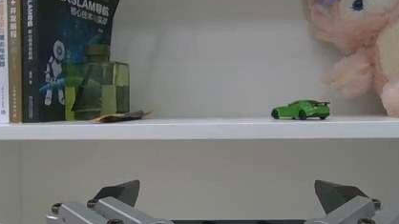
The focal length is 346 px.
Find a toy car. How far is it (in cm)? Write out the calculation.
Position in the image: (301, 110)
Opposite edges: (272, 109), (329, 109)
Size in the image = 329 - 272 = 57 px
Physical size ≈ 7.6 cm
Distance = focal length * physical size / size in the image = 346 * 7.6 / 57 = 46.1 cm
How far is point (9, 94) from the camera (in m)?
0.516
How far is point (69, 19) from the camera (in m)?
0.573
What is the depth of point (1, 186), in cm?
65.9
